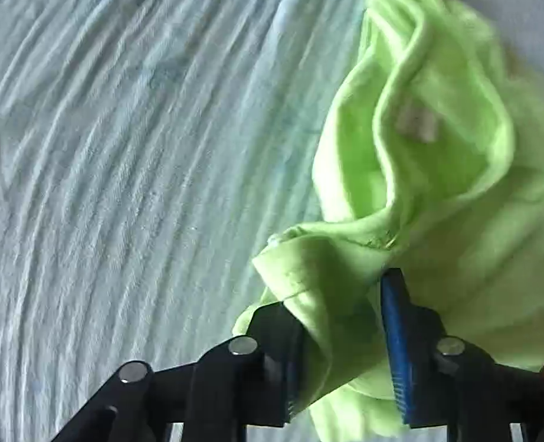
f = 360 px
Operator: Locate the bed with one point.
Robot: column 78, row 82
